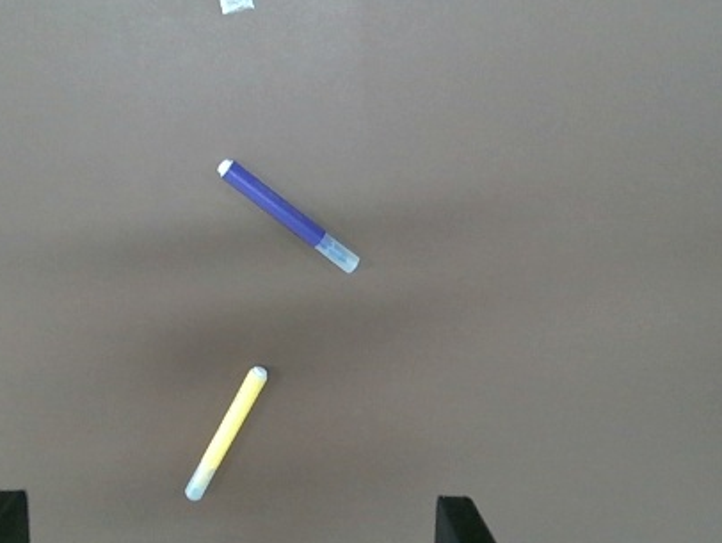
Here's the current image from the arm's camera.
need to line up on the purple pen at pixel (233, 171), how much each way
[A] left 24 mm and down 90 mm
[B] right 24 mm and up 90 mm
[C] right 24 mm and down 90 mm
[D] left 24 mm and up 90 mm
D

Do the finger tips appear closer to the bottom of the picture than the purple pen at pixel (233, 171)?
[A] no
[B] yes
B

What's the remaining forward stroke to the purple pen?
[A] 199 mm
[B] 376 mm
B

